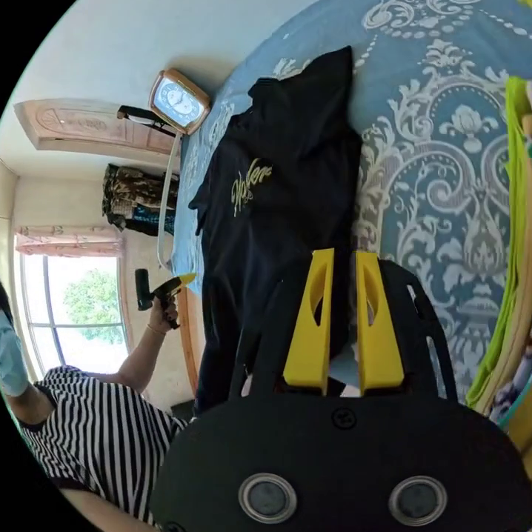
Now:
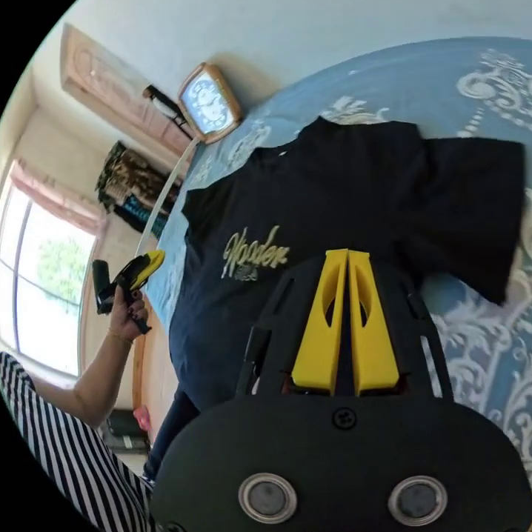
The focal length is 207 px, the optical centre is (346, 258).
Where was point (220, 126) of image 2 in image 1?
[195, 116]
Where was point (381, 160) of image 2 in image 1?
[302, 104]
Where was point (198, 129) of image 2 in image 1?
[177, 125]
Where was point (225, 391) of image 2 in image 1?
[236, 305]
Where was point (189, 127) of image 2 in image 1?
[169, 126]
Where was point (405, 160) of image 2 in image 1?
[316, 98]
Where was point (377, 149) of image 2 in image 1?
[300, 97]
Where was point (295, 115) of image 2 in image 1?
[249, 88]
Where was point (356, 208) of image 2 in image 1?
[289, 144]
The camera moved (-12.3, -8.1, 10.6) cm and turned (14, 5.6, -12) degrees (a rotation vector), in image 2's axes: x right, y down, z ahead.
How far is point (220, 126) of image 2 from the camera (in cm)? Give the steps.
Same point in image 1: (195, 116)
Lens distortion: too large to triangulate
Depth by eye ~ 85.0 cm
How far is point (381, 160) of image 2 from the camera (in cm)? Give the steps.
Same point in image 1: (302, 104)
Lens distortion: too large to triangulate
Depth by eye ~ 30.1 cm
